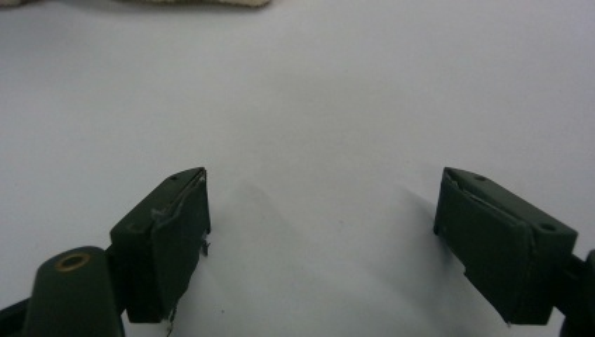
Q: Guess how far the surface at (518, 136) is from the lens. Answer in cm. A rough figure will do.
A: About 14 centimeters
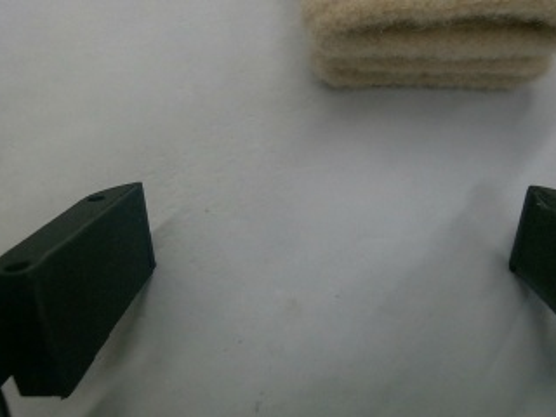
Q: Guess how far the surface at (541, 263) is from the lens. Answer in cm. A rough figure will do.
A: About 7 centimeters
